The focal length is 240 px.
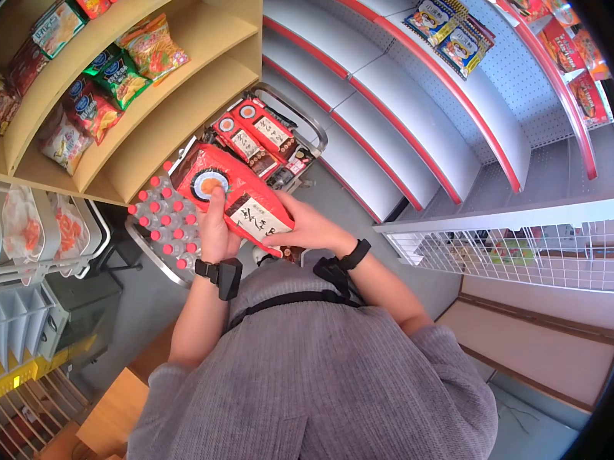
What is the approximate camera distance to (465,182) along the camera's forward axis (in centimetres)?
91.3

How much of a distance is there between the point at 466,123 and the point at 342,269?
0.961 meters

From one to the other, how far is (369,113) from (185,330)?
1222mm

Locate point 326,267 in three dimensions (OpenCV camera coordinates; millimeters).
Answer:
(37, 69, 436)

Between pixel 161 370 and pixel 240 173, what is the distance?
0.357 m

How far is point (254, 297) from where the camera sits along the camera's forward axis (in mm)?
424

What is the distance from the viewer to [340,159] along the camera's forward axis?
1.414 m

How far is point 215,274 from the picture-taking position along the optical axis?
0.362m

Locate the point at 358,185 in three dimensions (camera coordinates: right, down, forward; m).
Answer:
(0.331, -0.281, 1.450)

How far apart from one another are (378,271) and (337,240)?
0.301ft

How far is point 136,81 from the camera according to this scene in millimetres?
457

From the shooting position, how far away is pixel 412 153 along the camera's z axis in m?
1.139

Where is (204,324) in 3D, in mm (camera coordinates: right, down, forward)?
(-170, 163, 350)

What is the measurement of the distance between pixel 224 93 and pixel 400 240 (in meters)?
1.295

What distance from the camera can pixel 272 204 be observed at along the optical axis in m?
0.384

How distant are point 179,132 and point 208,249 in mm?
753

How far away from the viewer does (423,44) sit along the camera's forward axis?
471 millimetres

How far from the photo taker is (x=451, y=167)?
89.4 centimetres
